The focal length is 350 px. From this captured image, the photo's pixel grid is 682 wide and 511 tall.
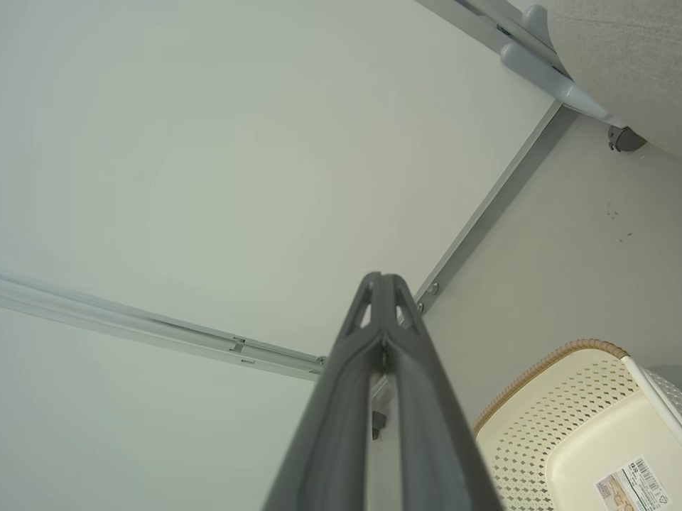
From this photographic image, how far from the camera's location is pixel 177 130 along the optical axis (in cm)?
74.6

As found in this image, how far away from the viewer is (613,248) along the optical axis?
536 millimetres

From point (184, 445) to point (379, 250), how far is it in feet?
2.035

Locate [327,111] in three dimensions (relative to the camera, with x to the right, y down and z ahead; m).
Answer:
(-0.025, -0.291, 0.710)

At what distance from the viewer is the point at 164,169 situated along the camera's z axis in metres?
0.795

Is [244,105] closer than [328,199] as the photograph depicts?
Yes

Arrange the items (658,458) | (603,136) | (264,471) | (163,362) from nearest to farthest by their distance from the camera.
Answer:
(658,458) < (603,136) < (264,471) < (163,362)

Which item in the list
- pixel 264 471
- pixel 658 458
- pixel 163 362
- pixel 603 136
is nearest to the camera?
pixel 658 458

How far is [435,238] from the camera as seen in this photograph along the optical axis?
2.870 ft

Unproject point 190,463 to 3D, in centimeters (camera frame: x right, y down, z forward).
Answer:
(-33.1, 45.8, 78.7)

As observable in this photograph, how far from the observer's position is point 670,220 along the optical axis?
46.2cm

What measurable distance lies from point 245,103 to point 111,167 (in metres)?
0.340

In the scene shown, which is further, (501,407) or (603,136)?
(603,136)

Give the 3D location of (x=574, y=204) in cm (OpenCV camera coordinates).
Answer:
(45.9, -10.0, 64.6)

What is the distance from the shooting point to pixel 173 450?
780mm

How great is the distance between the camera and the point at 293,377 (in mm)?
971

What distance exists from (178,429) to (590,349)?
79.9 centimetres

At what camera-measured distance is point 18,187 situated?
2.654ft

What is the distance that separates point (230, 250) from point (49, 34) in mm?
538

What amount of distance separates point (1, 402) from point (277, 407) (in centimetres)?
58.8

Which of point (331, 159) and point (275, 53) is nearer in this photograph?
point (275, 53)

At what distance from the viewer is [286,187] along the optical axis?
0.812 meters

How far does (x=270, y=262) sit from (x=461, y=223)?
0.503 metres
